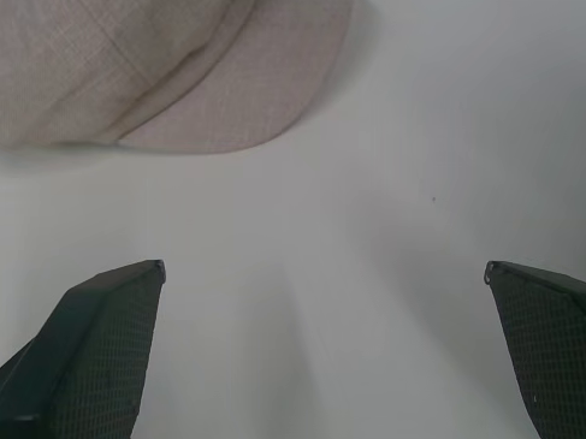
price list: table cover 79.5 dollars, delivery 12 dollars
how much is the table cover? the table cover is 79.5 dollars.
Let me know the depth of the point at 102,45. Answer in millimeters. Answer in a sentence. The camera is separated from the point at 102,45 by 188 mm.
Quick one: depth of the spot at pixel 164,172, in millimeters? Answer in a sentence. The distance between the lens and the spot at pixel 164,172 is 220 mm.
What's the distance to the spot at pixel 520,292 from the camera position, in millimeters? Answer in a sentence. The spot at pixel 520,292 sits 91 mm from the camera.
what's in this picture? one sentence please a greyish-beige piece of fabric lies on a plain white surface, with two dark, textured gripper fingers at the bottom corners.
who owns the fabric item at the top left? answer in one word unknown
From the point at 102,45, how far is the spot at pixel 137,154, in millimeters? Answer in a sentence. Taking depth into account, the point at 102,45 and the spot at pixel 137,154 are 55 mm apart.
